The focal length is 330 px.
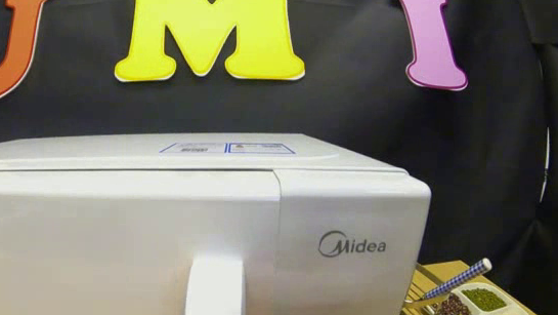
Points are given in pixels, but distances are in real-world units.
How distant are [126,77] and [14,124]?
0.793ft

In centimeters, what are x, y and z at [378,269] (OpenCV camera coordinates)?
(4.5, 5.2, 12.9)

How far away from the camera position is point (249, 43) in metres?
0.57

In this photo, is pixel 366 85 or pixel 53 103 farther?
pixel 366 85

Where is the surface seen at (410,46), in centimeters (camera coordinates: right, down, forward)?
(29.6, -28.0, 64.7)

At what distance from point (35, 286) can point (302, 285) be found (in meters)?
0.12

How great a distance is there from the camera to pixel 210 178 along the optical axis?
0.12 meters

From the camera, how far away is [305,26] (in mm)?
597

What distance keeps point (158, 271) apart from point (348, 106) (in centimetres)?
56.2

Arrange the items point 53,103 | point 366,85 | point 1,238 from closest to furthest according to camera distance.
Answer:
point 1,238, point 53,103, point 366,85

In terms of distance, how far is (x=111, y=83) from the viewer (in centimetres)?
51.6

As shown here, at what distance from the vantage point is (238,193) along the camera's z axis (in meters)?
0.12

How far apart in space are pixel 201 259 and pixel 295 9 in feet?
2.00

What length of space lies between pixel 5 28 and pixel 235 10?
0.47 meters

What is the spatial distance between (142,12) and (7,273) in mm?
575

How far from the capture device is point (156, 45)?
53.3 cm

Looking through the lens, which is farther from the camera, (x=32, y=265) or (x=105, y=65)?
(x=105, y=65)

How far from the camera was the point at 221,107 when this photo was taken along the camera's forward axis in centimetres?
56.7

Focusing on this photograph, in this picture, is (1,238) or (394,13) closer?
(1,238)

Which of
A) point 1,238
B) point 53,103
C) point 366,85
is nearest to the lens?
point 1,238

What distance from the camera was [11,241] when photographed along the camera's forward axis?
0.328 feet

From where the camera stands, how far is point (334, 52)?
0.61m

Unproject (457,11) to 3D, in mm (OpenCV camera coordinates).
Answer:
(449, -411, 640)
